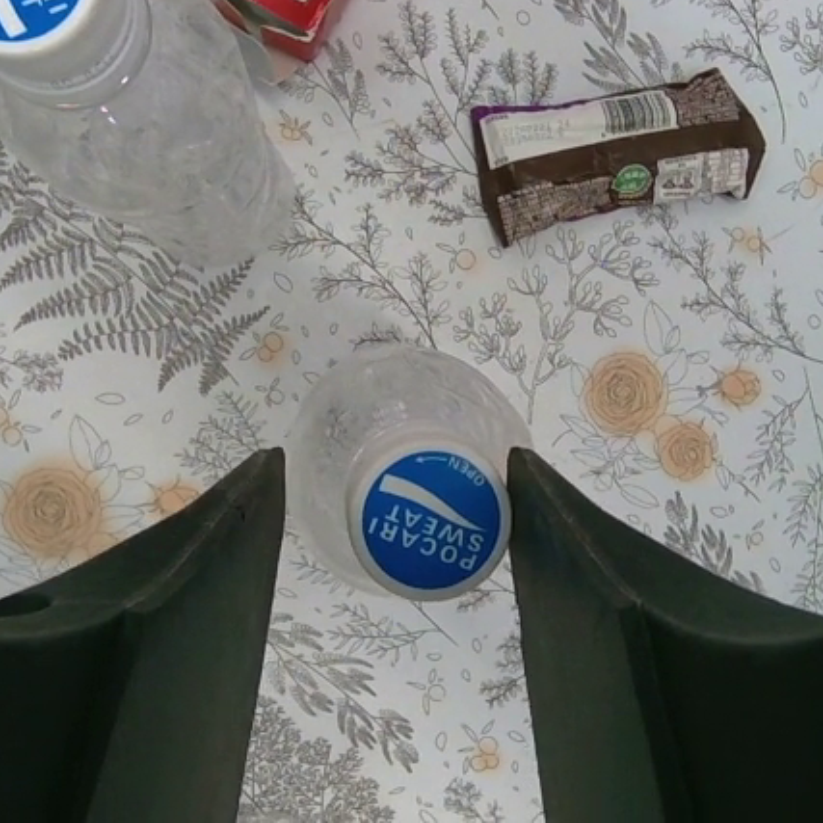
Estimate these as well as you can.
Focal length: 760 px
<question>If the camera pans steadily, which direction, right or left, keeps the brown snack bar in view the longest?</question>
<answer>Right.</answer>
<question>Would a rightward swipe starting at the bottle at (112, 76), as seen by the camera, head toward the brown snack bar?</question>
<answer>Yes.</answer>
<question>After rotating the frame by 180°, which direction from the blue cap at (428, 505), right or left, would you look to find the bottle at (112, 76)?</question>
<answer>Right.</answer>
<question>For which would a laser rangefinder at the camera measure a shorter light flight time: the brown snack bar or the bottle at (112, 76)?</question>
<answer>The bottle.</answer>
